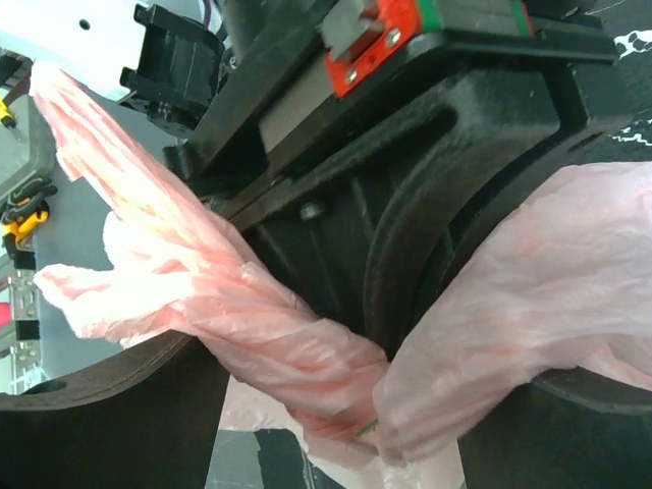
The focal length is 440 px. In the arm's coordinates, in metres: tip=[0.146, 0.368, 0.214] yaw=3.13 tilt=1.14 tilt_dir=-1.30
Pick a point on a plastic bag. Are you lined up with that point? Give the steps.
Plastic bag: pixel (625, 231)
Spot straight below the gripper: (336, 305)
Offset right in the image ≈ 0.084 m
Offset up in the image ≈ 0.014 m
Image right, in the arm's axes = (cos(yaw), sin(yaw)) = (cos(3.13), sin(3.13)) = (-1.000, 0.012)
Image up, in the arm's axes = (-sin(yaw), cos(yaw)) = (-0.012, -1.000)
Move = offset right · image right + offset up · image up = 0.084 · (-1.000, 0.012) + 0.014 · (-0.012, -1.000) = (-0.084, -0.013) m
Target = tip + move = (0.146, 0.368) + (-0.084, -0.013) = (0.062, 0.355) m
Distance to move = √((-0.084)² + (-0.013)²) = 0.085 m
Lined up (within 0.02 m)? 0.085 ≥ 0.02, so no
